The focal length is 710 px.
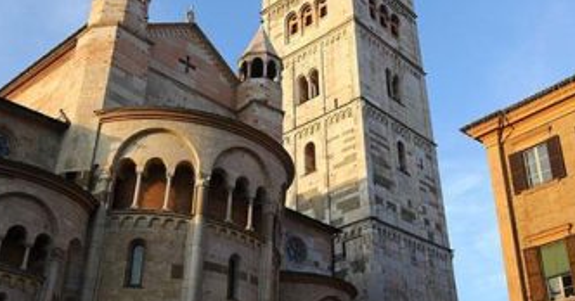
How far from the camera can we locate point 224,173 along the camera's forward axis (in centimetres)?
2184

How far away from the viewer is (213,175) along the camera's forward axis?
2163 cm

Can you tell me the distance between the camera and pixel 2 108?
882 inches

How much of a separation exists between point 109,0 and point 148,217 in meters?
8.96

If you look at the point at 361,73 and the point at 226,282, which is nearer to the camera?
the point at 226,282

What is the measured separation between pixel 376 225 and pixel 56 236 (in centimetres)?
1802

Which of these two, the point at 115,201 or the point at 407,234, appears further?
the point at 407,234

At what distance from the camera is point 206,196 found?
2119 cm

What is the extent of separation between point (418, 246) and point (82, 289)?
2074 centimetres

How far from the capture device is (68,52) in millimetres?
26173

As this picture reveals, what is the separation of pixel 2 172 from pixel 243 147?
23.0ft

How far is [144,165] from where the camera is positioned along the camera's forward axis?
21.4 m

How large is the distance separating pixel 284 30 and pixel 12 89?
2009cm

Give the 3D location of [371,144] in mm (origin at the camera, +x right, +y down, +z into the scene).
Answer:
(4344, -339, 36469)

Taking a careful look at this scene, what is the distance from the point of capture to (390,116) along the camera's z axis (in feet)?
127

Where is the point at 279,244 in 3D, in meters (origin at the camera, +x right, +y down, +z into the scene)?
(-0.22, 3.10, 24.21)

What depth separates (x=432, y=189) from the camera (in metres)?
39.7

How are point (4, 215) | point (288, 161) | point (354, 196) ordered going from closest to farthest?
point (4, 215), point (288, 161), point (354, 196)

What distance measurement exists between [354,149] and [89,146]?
668 inches

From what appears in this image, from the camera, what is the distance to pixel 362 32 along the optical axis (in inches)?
1586

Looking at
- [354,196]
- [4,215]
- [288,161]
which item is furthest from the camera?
[354,196]

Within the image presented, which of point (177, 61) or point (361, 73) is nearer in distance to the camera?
point (177, 61)

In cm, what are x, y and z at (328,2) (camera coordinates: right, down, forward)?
(249, -903, 4262)
